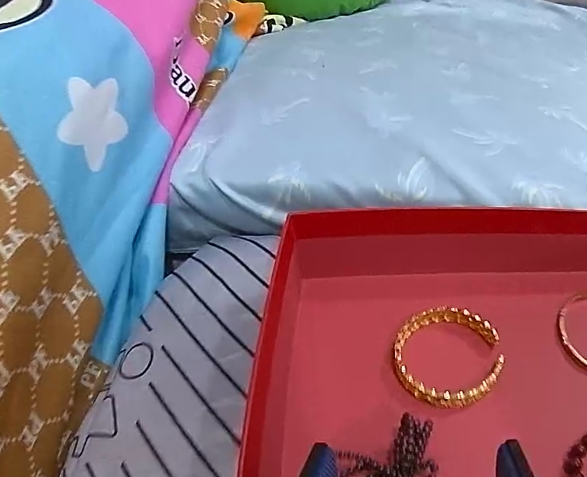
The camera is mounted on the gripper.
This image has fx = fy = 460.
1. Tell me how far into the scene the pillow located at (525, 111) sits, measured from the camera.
0.368 m
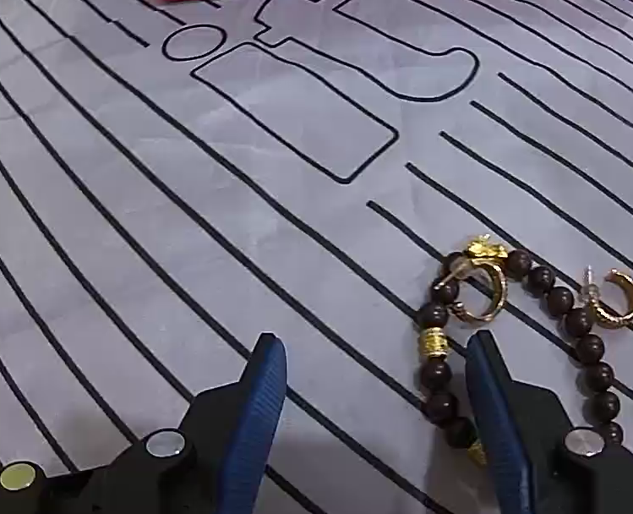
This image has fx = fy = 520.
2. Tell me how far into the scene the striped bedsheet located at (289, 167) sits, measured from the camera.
0.158 m
